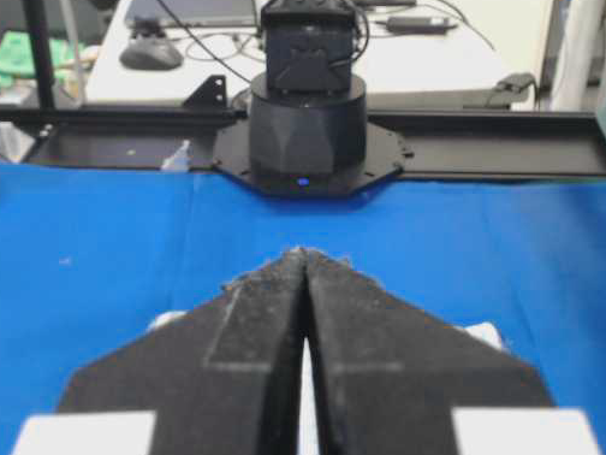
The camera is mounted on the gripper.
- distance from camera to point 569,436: 0.077 meters
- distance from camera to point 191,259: 0.706 meters
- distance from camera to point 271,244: 0.734 meters
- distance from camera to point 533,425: 0.078 meters
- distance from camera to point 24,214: 0.767 meters
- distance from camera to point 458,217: 0.792 meters
